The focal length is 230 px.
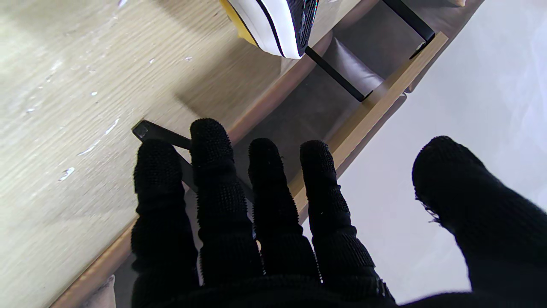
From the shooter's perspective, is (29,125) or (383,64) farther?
(383,64)

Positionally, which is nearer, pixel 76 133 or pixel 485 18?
pixel 76 133

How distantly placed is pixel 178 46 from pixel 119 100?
62mm

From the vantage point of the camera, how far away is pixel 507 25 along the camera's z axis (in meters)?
0.519

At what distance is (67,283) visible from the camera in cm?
36.3

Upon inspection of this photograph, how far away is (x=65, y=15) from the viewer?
0.110 meters

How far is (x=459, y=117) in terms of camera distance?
0.465m

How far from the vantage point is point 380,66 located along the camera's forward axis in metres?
0.491

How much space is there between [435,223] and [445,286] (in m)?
0.103

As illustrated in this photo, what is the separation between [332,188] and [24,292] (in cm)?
39.7

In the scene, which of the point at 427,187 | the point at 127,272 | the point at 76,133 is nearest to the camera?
the point at 427,187

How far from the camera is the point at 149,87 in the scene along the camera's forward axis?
195mm

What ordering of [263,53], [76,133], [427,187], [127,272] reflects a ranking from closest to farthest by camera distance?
[427,187] < [76,133] < [263,53] < [127,272]

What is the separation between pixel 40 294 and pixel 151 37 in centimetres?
40.1

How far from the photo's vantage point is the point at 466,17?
522 millimetres

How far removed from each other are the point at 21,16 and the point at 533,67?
77.8 cm

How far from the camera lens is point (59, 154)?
0.169m

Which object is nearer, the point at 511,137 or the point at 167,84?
the point at 167,84

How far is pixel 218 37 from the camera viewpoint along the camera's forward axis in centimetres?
21.9

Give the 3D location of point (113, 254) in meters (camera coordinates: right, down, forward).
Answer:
(-0.282, 0.175, 0.394)

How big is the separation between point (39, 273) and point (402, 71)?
479 mm

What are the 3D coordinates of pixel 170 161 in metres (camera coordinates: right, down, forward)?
(-0.044, 0.004, 0.094)

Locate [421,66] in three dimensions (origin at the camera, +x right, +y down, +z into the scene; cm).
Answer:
(15.0, -9.0, 24.6)
